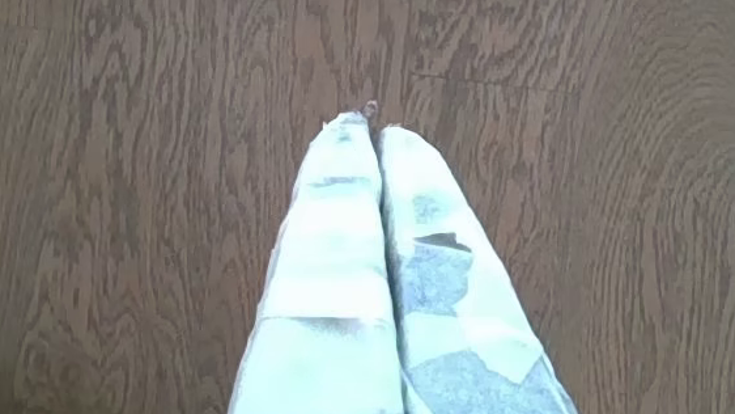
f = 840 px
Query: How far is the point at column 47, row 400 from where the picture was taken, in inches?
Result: 24.8 inches.
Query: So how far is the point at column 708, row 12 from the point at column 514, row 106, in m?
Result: 0.178 meters.
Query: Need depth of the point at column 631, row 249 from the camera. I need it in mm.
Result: 682 millimeters.
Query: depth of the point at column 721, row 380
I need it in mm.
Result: 683 millimeters.
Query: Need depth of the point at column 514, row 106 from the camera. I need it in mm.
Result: 685 millimeters.
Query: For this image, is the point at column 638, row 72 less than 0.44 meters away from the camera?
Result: No.
